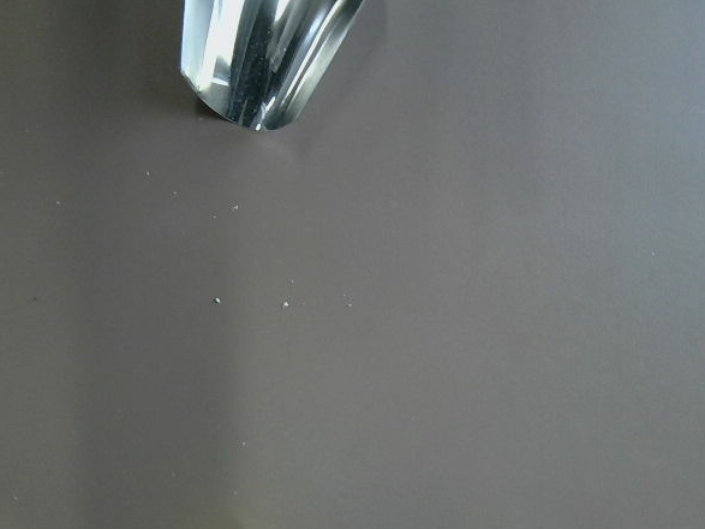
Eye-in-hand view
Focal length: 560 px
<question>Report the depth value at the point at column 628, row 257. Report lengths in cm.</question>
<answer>33.1 cm</answer>
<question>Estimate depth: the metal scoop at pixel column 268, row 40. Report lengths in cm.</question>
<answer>29.9 cm</answer>
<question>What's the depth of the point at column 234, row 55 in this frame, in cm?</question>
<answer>30.0 cm</answer>
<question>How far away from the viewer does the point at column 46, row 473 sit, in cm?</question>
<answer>33.6 cm</answer>
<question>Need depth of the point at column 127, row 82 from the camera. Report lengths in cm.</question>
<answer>31.9 cm</answer>
